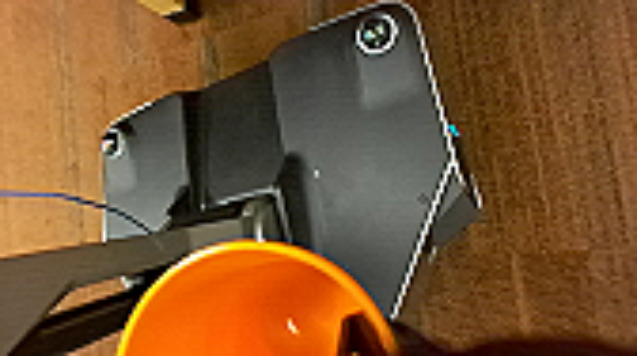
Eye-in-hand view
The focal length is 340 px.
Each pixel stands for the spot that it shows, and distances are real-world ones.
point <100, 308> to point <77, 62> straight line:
47.0 inches
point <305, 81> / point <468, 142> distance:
14.4 inches
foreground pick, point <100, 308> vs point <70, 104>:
point <100, 308>
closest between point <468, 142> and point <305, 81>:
point <305, 81>
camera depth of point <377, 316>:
4.7 inches
